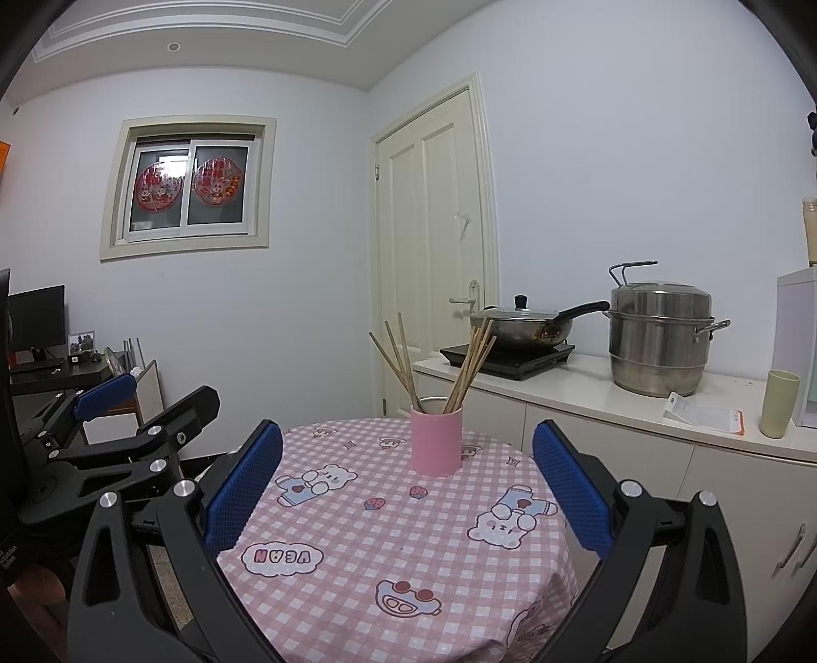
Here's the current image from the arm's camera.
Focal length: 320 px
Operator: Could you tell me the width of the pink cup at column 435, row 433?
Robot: 7.6 centimeters.
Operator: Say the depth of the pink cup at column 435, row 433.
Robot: 44.4 centimeters.
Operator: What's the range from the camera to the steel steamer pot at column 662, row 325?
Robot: 49.6 centimeters.
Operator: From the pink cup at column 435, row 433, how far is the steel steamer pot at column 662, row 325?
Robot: 51.5 centimeters.
